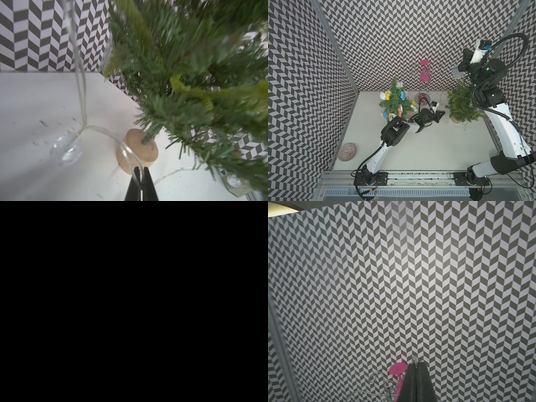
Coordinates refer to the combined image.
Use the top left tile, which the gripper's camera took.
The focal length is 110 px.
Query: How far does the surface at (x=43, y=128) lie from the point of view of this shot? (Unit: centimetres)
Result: 21.1cm
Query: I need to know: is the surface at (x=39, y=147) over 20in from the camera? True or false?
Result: false
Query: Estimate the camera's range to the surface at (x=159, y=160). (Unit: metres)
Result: 0.312m
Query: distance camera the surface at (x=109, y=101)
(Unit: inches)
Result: 16.0in
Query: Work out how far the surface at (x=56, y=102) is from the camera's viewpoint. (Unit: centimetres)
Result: 27.4cm
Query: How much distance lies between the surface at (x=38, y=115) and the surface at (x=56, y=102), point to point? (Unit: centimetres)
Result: 5.3cm
